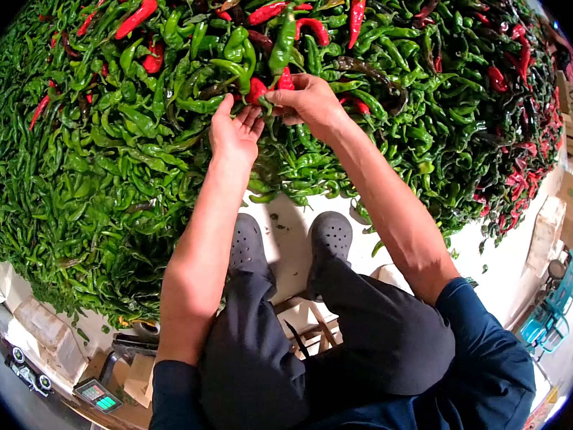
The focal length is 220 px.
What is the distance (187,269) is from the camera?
0.830ft

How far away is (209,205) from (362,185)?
214mm

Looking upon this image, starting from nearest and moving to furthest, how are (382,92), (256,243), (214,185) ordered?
(214,185) → (382,92) → (256,243)

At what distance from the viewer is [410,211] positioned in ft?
0.870

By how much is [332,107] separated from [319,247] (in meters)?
0.387

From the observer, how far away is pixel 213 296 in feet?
0.905

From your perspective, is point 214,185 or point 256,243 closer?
point 214,185

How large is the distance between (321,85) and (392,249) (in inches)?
10.47

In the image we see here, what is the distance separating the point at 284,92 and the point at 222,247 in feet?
0.774

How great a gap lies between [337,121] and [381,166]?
8.6 cm

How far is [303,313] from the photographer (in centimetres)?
69.8

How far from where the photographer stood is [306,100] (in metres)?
0.270

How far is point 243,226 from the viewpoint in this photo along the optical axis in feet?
1.707

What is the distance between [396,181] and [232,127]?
252 mm

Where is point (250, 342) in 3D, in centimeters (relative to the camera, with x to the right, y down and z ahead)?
(-3.9, 14.1, 21.2)

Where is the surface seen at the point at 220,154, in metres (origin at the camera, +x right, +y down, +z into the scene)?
(-0.093, -0.086, 0.293)

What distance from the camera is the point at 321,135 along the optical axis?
307mm

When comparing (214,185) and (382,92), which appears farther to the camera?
(382,92)

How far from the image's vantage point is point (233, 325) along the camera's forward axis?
24.2 cm

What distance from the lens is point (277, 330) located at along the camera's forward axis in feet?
0.916

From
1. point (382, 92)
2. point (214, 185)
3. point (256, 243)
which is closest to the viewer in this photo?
point (214, 185)

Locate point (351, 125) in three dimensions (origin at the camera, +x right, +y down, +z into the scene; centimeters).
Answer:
(8.8, -12.0, 27.1)
